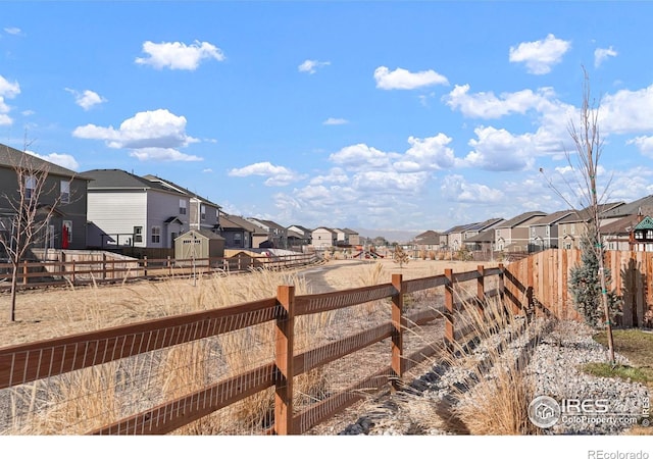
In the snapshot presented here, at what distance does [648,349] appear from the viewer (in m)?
7.80

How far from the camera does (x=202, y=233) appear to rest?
31.7 meters

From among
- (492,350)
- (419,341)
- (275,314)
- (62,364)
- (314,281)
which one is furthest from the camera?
(314,281)

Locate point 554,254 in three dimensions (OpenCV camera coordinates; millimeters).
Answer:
(4624, 507, 10594)

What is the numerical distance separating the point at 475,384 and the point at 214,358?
7.78 feet

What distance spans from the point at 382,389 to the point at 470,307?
1.16 meters

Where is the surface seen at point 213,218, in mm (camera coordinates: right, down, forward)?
(-10001, -950, 46344)

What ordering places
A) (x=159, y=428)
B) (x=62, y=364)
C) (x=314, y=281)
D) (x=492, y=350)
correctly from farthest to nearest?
(x=314, y=281) > (x=492, y=350) > (x=159, y=428) > (x=62, y=364)

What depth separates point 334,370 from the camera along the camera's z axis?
594 centimetres

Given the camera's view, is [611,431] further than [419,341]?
No

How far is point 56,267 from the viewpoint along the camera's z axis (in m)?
21.2

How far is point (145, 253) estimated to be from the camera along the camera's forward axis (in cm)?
3316

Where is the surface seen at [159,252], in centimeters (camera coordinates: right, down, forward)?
(-1065, 147, 3334)

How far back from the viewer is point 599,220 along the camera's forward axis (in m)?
7.78

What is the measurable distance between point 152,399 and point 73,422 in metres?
0.96

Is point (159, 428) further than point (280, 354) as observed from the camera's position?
No

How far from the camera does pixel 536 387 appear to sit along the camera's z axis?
465cm

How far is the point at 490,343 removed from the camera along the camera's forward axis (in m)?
4.45

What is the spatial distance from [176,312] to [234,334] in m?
1.27

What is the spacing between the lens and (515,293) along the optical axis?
1096cm

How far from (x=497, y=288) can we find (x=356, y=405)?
5.60 metres

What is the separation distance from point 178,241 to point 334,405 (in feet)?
95.2

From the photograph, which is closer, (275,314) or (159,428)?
(159,428)
